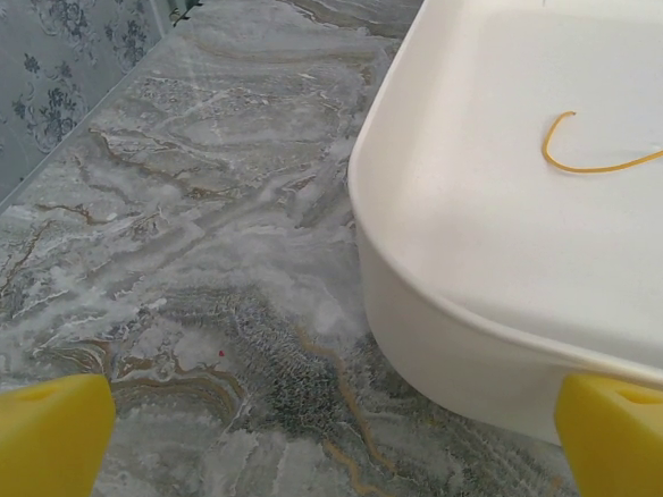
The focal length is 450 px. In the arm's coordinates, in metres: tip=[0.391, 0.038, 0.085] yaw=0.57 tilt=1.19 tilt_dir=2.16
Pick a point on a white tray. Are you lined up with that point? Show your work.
White tray: at (518, 272)
Going straight down, the gripper lands at: (338, 482)
Error right in the picture ≈ 0.077 m
Error up in the picture ≈ 0.080 m
Picture right, in the arm's axes = (cos(yaw), sin(yaw)) = (cos(0.57), sin(0.57)) = (0.842, 0.540)
Picture up, in the arm's axes = (-sin(yaw), cos(yaw)) = (-0.540, 0.842)
Move = error right · picture right + error up · picture up = 0.077 · (0.842, 0.540) + 0.080 · (-0.540, 0.842) = (0.022, 0.109) m
Target = tip + move = (0.391, 0.038) + (0.022, 0.109) = (0.413, 0.147) m
Distance to move = √(0.022² + 0.109²) = 0.111 m
Lined up (within 0.02 m)? 0.111 ≥ 0.02, so no
